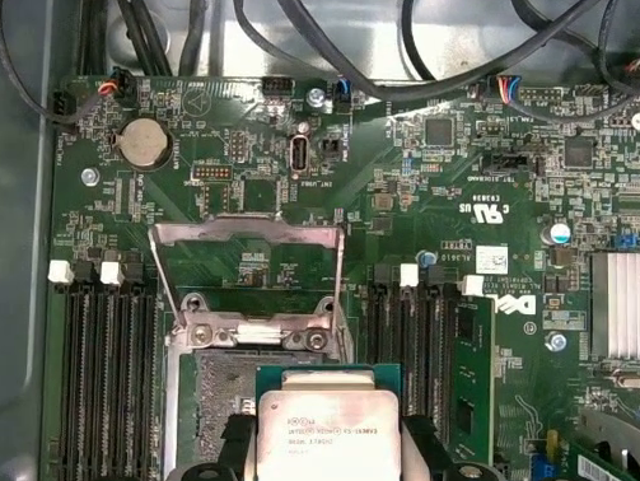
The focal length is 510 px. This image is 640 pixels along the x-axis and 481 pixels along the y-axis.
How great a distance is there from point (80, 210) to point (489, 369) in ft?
0.564

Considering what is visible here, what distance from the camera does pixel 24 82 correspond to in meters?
0.189

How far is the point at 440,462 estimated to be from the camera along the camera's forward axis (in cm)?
12.1

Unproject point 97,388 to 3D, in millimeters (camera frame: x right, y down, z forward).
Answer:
(-91, 60, 201)

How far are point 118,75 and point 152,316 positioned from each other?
0.097 meters

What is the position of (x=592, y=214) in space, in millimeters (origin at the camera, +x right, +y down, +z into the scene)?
(112, -11, 212)

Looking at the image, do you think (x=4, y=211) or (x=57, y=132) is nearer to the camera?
(x=4, y=211)

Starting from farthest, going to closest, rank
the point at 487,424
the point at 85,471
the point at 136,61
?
the point at 136,61
the point at 85,471
the point at 487,424

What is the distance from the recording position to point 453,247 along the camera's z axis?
210 mm

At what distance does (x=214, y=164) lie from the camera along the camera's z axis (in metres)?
0.210

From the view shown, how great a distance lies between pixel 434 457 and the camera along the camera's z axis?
12.5cm

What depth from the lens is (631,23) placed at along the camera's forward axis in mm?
219

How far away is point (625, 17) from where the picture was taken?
21.9cm

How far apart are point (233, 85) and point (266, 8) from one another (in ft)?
0.147

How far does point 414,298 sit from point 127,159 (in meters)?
0.130

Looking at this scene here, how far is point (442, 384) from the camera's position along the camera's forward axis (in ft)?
0.667

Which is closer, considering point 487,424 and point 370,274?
point 487,424
